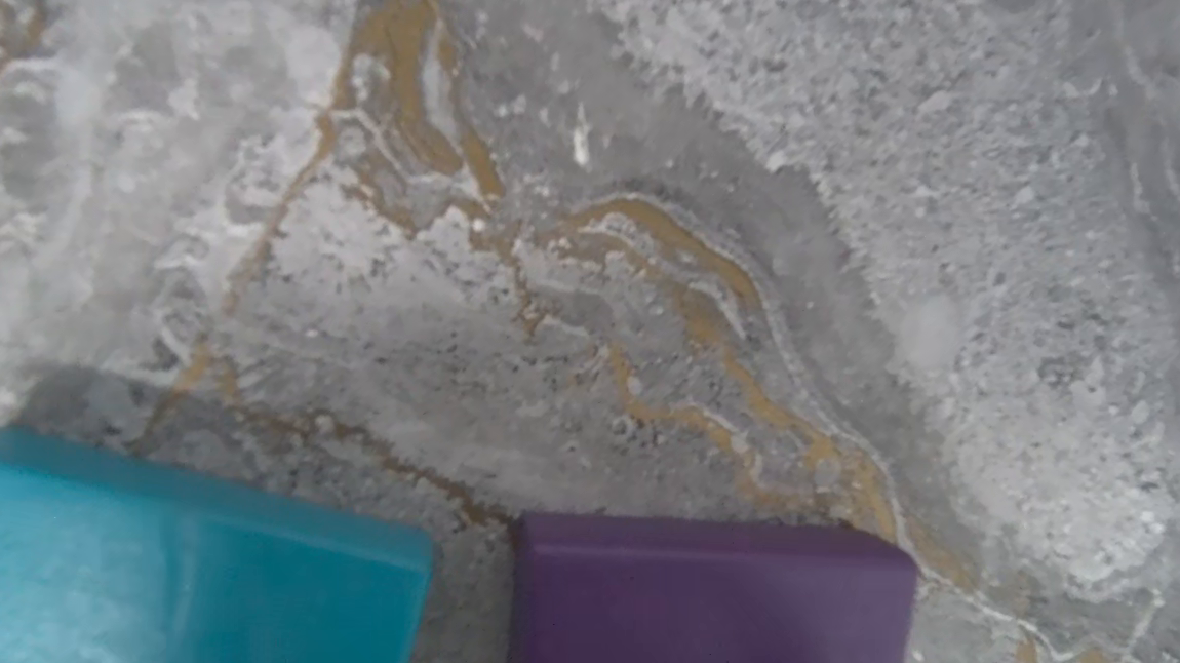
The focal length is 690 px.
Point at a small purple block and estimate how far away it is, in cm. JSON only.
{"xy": [705, 631], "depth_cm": 10.3}
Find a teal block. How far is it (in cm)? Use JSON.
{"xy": [151, 597], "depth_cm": 8.6}
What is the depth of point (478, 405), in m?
0.107
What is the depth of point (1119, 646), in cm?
13.8
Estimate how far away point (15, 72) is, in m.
0.091
